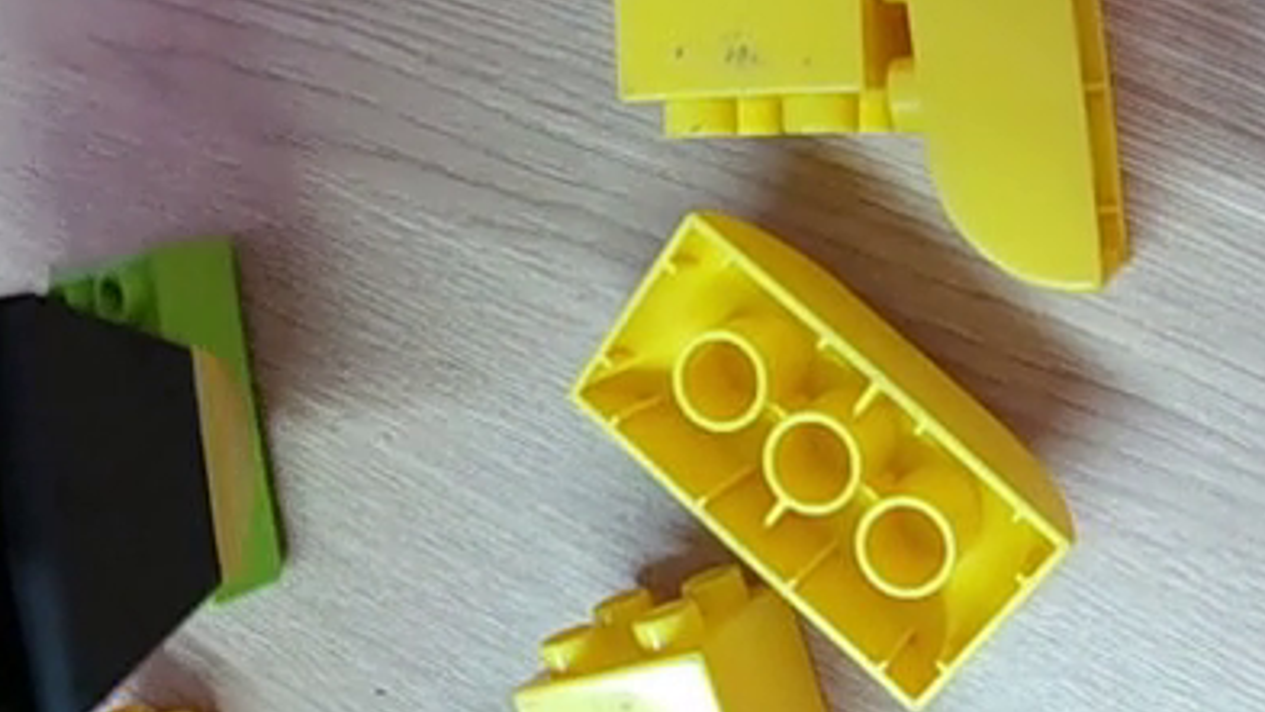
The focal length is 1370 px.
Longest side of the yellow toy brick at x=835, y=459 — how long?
It comes to about 6 cm.
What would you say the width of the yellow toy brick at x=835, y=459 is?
Probably around 4 cm.
